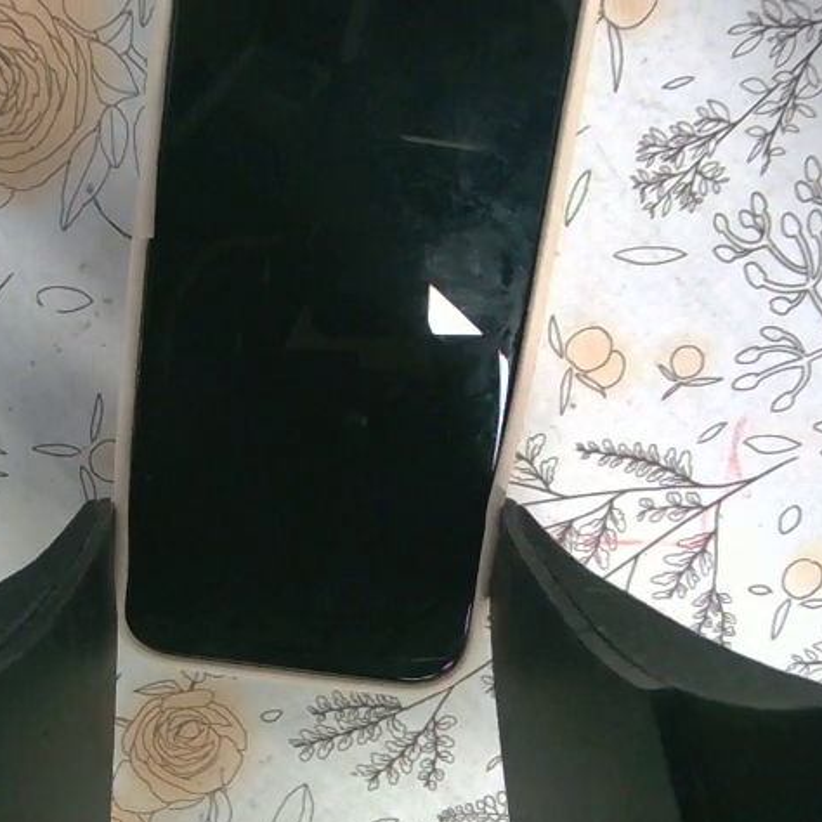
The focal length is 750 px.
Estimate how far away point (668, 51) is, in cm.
14.0
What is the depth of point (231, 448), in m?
0.13
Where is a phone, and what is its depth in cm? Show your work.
Location: (361, 113)
Edges: (135, 292), (518, 352)
Size in the image = √((518 − 135)² + (352 − 292)²) = 388 px
True size ≈ 6.6 cm
Depth = focal length × true size / size in the image = 750 × 6.6 / 388 = 12.8 cm
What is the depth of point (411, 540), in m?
0.13
